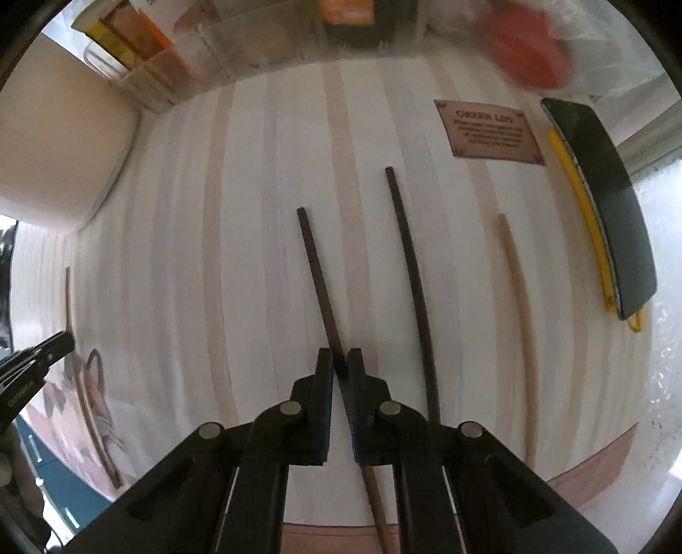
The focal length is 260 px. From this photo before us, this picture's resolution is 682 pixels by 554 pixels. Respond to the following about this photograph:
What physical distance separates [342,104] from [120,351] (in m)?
0.218

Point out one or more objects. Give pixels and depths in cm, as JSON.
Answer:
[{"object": "dark brown chopstick", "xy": [318, 273], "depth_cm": 12.6}, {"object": "pale wooden chopstick", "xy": [522, 315], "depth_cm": 11.6}, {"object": "brown label card", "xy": [488, 130], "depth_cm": 12.4}]

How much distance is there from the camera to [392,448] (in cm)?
6.2

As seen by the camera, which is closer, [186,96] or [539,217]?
[539,217]

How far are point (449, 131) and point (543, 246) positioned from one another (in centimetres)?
8.4

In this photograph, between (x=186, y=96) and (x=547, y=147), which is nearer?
(x=547, y=147)

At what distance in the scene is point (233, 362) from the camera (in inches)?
4.96

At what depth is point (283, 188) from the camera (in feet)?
0.428

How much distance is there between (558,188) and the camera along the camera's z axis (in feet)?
0.386

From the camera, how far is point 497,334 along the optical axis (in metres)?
0.117

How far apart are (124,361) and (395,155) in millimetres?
215

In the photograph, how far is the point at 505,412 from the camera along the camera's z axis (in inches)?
4.46

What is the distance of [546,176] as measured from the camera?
4.69 inches

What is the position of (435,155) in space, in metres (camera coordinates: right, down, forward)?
(0.049, -0.072, 0.126)

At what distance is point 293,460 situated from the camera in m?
0.060

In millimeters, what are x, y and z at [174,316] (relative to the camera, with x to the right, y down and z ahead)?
(-98, 17, 130)
